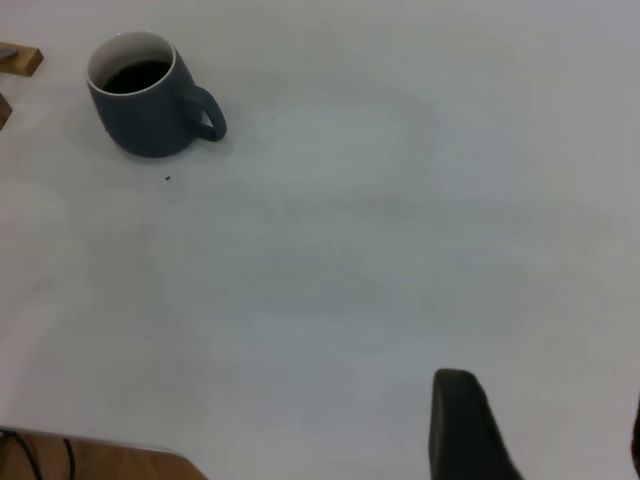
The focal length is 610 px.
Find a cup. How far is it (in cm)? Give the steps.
Pixel: (144, 100)
Opposite edges: (105, 129), (189, 73)
Span in the image = sqrt((189 - 105)**2 + (129 - 73)**2) = 101 px
Real span ~ 8.3 cm
Distance from the camera = focal length * real span / span in the image = 610 * 8.3 / 101 = 50.1 cm
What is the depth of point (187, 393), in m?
0.429
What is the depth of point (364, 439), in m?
0.411
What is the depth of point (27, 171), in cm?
52.4
